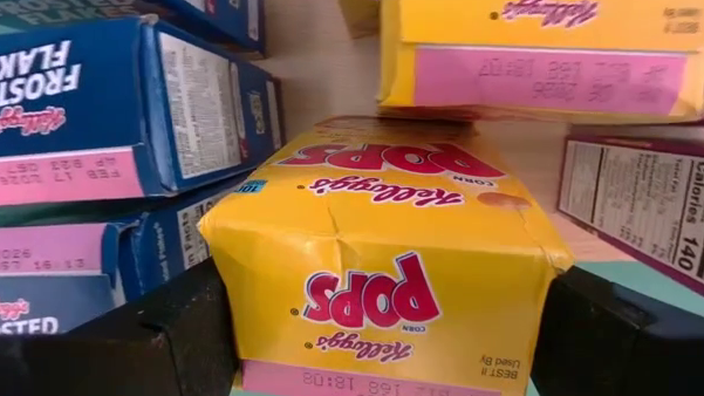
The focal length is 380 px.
the spot at pixel <593, 202> camera range: 16.7 centimetres.
the spot at pixel <367, 309> camera range: 8.0 centimetres.
the spot at pixel <515, 20> camera range: 8.4 centimetres.
the spot at pixel <81, 149> camera range: 9.4 centimetres.
the spot at pixel <40, 250> camera range: 9.7 centimetres.
the spot at pixel <13, 52> camera range: 9.4 centimetres.
the spot at pixel <569, 72> depth: 8.6 centimetres.
